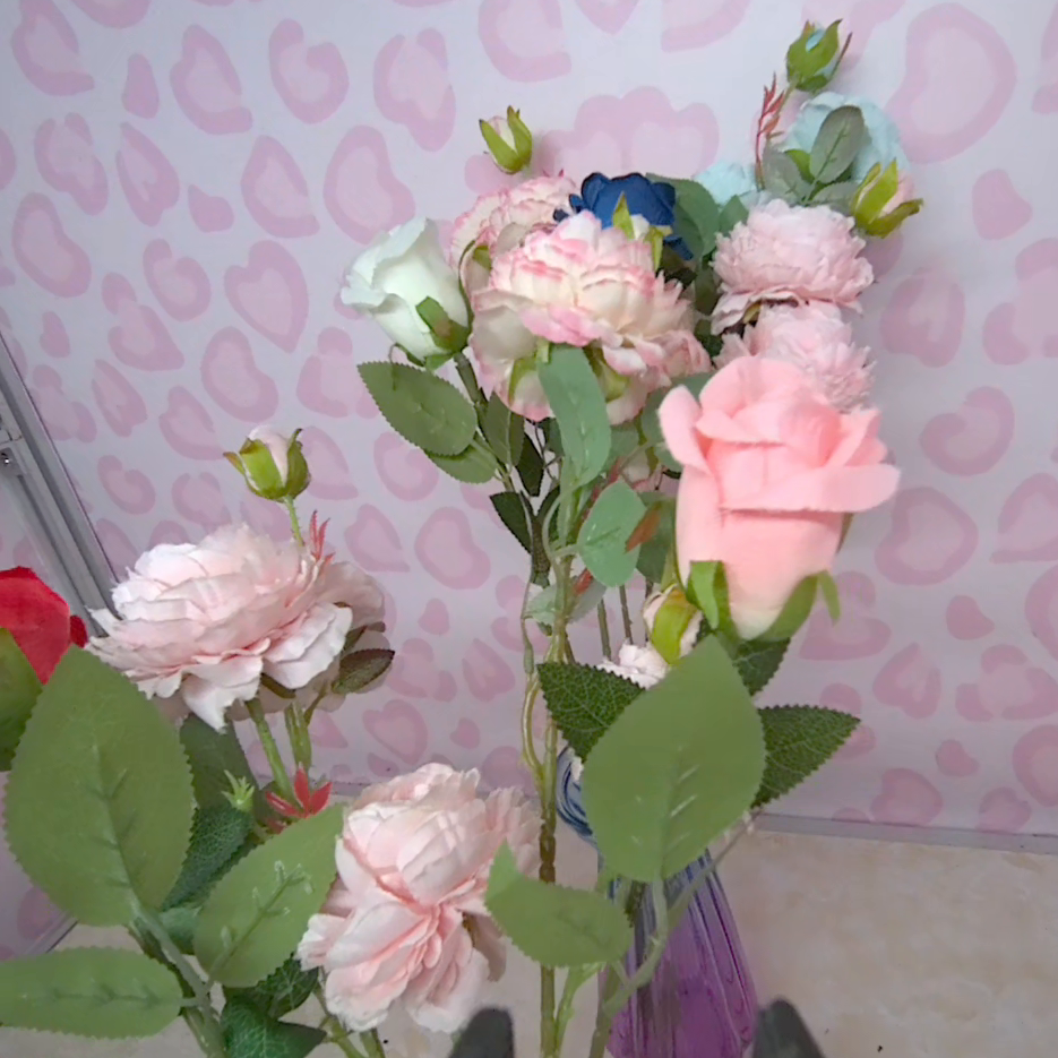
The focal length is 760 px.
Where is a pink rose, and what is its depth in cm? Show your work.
Pixel: (781, 461)
Edges: (674, 390), (837, 549)
Apparent size = sqrt((837 - 674)^2 + (549 - 390)^2) = 228 px
Actual size ≈ 5.1 cm
Depth = focal length * actual size / apparent size = 760 * 5.1 / 228 = 17.0 cm
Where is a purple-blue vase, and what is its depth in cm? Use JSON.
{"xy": [682, 1031], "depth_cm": 46.3}
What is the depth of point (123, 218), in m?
0.604
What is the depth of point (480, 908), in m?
0.231
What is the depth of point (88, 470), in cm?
73.0
